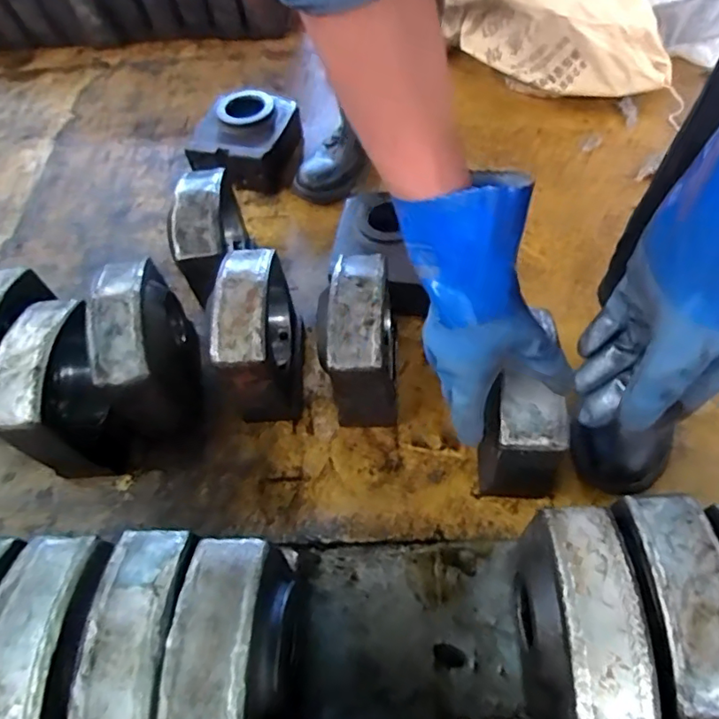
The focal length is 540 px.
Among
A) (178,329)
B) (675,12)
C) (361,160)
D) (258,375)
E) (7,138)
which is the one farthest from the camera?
(7,138)

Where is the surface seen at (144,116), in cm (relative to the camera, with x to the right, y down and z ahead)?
(-46.5, -52.9, 116.1)

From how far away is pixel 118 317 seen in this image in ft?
1.975

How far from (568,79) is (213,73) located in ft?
2.447

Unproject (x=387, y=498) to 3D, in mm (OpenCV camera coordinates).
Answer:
(34, 167, 655)

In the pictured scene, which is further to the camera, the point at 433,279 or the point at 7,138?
the point at 7,138

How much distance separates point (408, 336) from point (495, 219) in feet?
1.336

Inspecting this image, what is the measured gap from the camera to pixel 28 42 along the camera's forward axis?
1317 millimetres

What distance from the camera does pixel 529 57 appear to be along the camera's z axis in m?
0.980

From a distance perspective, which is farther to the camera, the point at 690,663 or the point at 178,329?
the point at 178,329

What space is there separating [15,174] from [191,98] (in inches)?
15.30

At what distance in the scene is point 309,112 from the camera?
1.041m

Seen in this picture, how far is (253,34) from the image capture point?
1.233 metres

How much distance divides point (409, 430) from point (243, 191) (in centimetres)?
54.1

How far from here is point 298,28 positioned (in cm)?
122.8

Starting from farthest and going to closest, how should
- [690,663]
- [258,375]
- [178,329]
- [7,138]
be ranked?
[7,138], [178,329], [258,375], [690,663]

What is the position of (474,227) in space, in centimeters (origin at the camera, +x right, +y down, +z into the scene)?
(8.5, -9.8, 39.0)

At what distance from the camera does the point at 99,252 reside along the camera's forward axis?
0.918m

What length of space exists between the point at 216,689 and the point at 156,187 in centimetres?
86.6

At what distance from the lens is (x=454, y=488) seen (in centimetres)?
65.3

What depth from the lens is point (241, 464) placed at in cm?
70.2

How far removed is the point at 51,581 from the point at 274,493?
0.255 metres

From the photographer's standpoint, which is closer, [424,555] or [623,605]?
[623,605]
